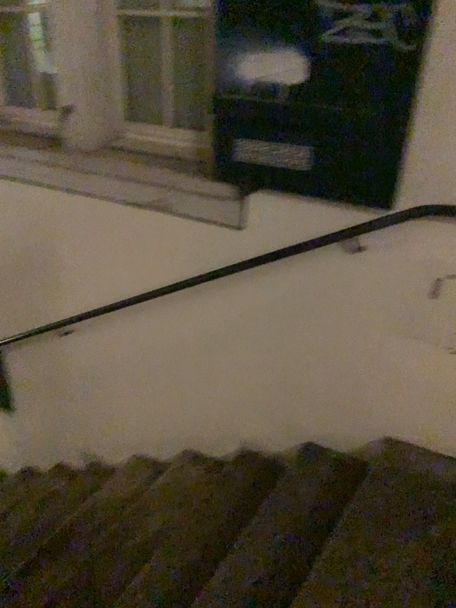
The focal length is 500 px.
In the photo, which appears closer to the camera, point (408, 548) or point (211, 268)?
point (408, 548)

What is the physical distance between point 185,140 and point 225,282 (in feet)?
1.95

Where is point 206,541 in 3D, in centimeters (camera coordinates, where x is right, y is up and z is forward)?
(-8, -90, 186)

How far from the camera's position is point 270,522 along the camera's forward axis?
69.1 inches

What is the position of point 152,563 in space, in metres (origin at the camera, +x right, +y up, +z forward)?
(-0.27, -0.97, 1.83)

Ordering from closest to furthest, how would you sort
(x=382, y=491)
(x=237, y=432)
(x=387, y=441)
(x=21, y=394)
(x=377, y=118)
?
(x=377, y=118) < (x=382, y=491) < (x=387, y=441) < (x=237, y=432) < (x=21, y=394)

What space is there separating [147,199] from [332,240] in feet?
2.41

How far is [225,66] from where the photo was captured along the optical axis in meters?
1.55

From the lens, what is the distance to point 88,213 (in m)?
2.12

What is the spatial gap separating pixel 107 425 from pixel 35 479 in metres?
0.72

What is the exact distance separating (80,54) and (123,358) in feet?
4.28

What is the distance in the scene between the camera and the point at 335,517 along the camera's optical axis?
174cm

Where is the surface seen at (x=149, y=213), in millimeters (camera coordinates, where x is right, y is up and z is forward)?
(-306, 331, 1992)

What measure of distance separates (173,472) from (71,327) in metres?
0.85

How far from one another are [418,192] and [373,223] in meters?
0.16

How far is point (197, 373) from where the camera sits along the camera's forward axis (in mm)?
2201

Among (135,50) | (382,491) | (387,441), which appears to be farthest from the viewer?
(135,50)

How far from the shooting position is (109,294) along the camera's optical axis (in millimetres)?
2250

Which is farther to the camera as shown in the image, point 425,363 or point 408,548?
point 425,363

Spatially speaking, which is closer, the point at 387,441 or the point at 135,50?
the point at 387,441

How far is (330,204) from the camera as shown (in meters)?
1.61

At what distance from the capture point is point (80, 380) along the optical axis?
2.59 m

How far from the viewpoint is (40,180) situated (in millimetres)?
2107
